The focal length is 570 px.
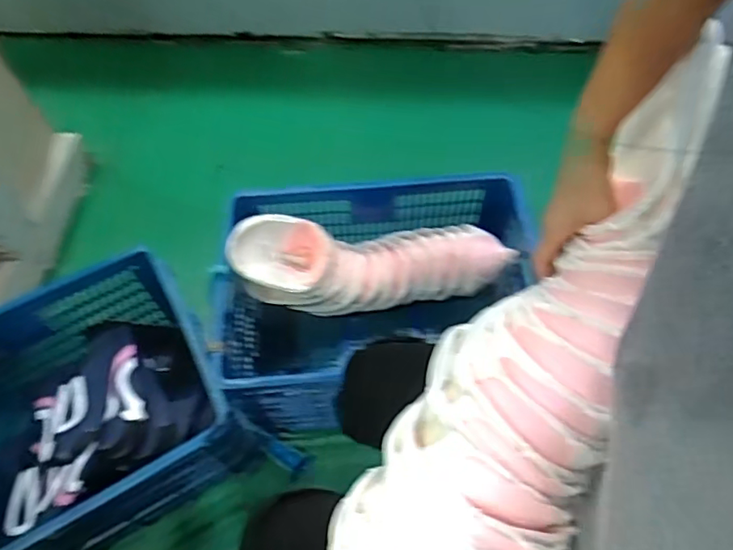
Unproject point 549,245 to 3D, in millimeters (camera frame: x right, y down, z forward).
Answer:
(180, -29, 561)

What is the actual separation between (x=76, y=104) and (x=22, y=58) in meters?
0.35

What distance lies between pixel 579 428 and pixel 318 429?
0.78 metres

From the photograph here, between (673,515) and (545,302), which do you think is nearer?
(673,515)

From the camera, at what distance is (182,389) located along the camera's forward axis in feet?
3.79

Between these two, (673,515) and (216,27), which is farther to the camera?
(216,27)

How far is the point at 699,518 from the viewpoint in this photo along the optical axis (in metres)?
0.26

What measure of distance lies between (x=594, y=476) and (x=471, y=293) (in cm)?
77.6

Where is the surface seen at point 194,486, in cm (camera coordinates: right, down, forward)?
(-32.1, 39.3, 106.2)

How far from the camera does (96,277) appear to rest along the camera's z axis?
1.04 metres

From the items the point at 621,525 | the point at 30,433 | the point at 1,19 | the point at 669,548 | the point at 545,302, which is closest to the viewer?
the point at 669,548

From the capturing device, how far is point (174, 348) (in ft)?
3.94

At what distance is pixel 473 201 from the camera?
119.0 centimetres

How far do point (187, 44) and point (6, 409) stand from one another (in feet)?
3.85

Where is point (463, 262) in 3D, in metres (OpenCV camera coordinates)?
(0.197, -0.026, 1.153)

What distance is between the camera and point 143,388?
1.10 meters

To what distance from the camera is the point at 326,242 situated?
3.816 ft

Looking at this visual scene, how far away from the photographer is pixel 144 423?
3.504ft

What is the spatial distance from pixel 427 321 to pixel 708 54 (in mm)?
853

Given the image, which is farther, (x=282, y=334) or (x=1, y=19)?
(x=1, y=19)

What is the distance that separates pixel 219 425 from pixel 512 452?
60.0 centimetres

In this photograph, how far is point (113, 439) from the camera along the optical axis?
102.1 centimetres

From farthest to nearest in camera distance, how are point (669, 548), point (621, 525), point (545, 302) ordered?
point (545, 302) → point (621, 525) → point (669, 548)
